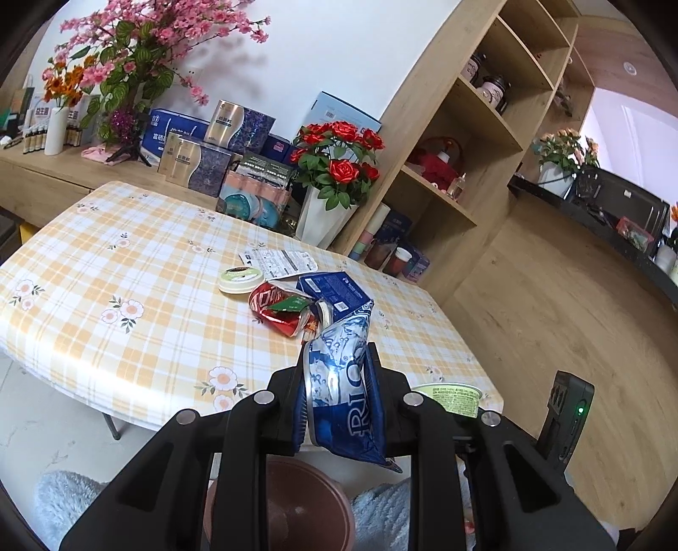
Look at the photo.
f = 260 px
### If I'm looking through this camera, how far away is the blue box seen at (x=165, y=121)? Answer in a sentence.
The estimated depth of the blue box seen at (x=165, y=121) from the camera is 68.1 cm.

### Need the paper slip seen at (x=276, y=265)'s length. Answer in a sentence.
Measured along its longest side, the paper slip seen at (x=276, y=265) is about 16.2 cm.

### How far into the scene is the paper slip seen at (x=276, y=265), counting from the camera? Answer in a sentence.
In camera coordinates, the paper slip seen at (x=276, y=265) has a depth of 57.0 cm.

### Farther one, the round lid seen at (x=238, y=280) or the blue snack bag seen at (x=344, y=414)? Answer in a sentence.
In terms of distance to the camera, between the round lid seen at (x=238, y=280) and the blue snack bag seen at (x=344, y=414) the larger belongs to the round lid.

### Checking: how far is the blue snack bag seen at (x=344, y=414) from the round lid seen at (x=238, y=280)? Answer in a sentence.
distance from the blue snack bag seen at (x=344, y=414) to the round lid seen at (x=238, y=280) is roughly 37.4 cm

